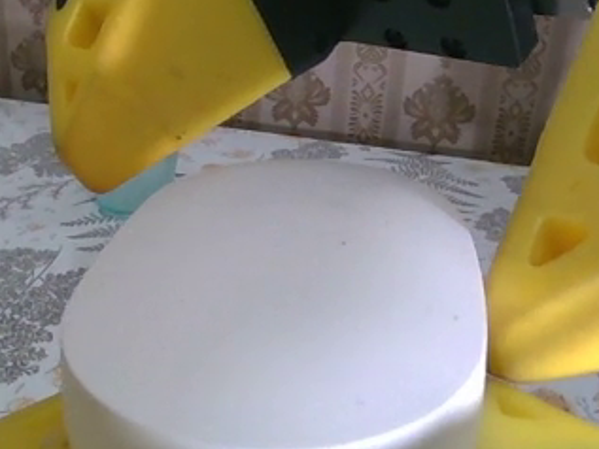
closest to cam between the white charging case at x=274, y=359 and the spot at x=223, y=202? The white charging case at x=274, y=359
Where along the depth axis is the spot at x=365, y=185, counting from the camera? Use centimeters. 8.9cm
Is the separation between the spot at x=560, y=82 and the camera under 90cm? Yes
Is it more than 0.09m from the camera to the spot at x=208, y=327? No
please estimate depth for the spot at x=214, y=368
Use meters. 0.059m
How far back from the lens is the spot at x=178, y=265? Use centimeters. 7.3cm
